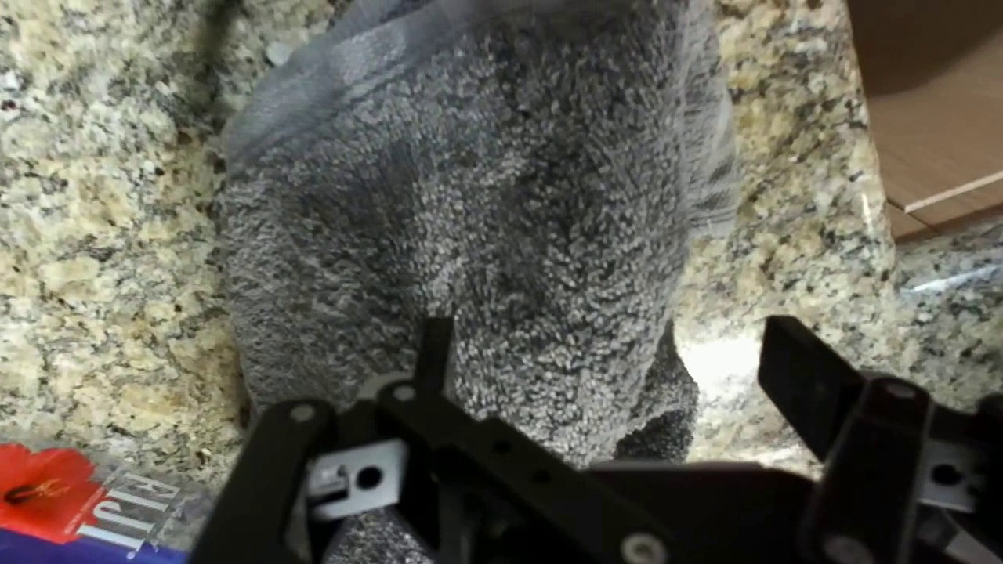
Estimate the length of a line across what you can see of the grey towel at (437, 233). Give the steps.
True size ≈ 19.6 cm
Edge pixels: (222, 233), (719, 233)
Apparent size = 719 - 222 = 497 px
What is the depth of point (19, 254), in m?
0.264
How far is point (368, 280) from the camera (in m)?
0.175
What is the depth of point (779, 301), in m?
0.259
